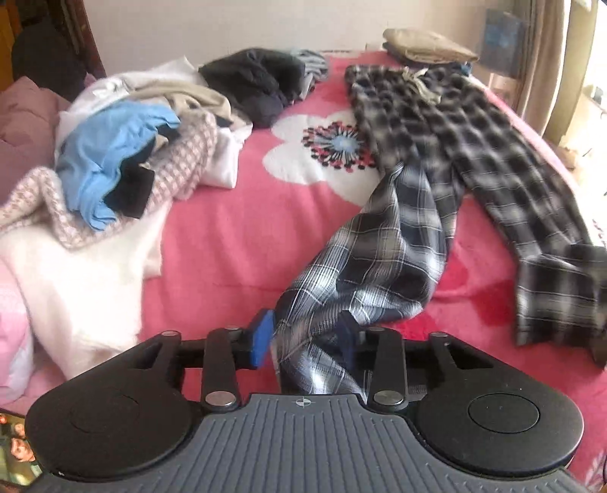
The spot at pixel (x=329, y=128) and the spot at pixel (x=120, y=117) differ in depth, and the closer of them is the spot at pixel (x=120, y=117).
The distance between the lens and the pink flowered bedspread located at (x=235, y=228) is 316 millimeters.
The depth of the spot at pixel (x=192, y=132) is 309 millimeters.
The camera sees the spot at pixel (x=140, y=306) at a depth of 248 millimeters.
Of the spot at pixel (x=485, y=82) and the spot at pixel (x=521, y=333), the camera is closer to the spot at pixel (x=521, y=333).
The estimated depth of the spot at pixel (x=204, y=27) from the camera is 1143 millimeters.
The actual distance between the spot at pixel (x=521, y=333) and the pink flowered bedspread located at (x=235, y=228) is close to 331 millimeters.
